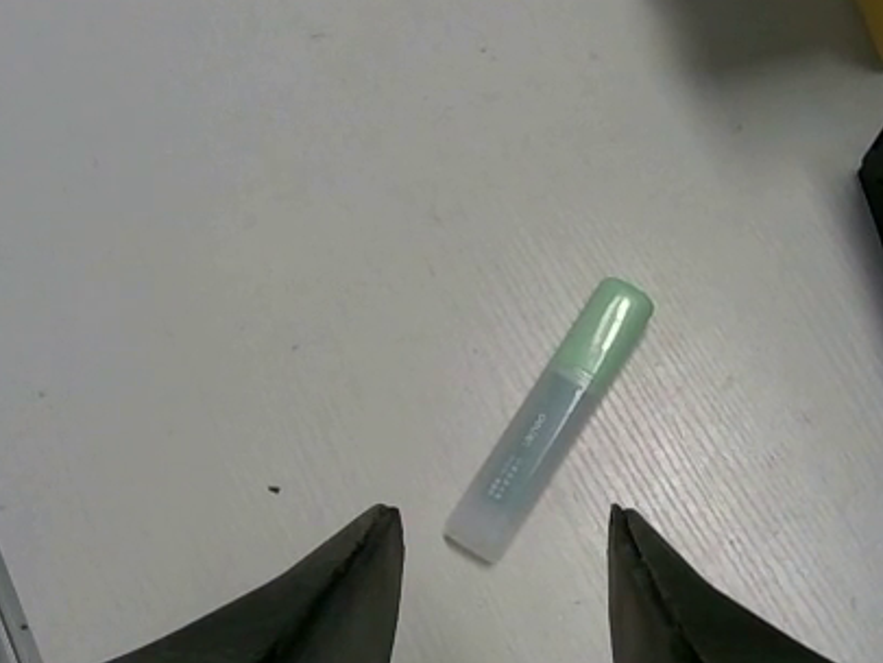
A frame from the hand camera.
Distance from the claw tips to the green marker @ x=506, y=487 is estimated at 16.7 centimeters.
